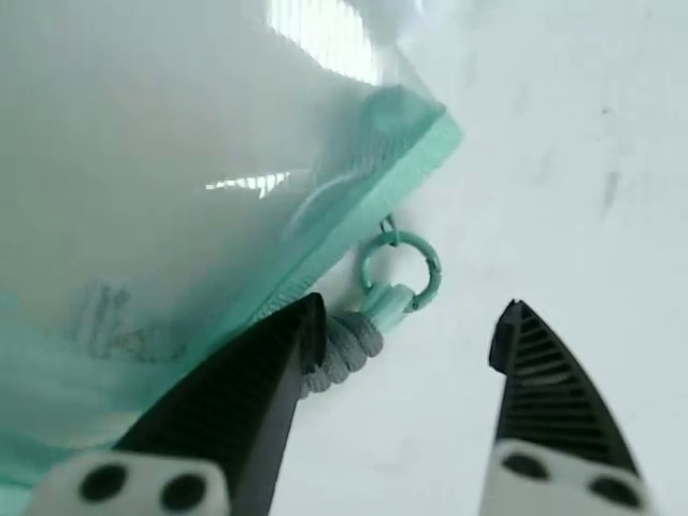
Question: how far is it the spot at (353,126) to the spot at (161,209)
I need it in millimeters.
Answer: 53 millimeters

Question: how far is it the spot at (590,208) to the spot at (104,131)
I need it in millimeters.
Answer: 150 millimeters

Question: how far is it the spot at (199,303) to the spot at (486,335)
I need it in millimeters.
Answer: 95 millimeters

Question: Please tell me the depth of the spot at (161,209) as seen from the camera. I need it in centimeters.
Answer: 11.7 centimeters

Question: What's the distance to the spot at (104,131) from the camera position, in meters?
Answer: 0.108 meters

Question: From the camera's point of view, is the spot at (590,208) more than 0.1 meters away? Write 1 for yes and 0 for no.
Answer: 1

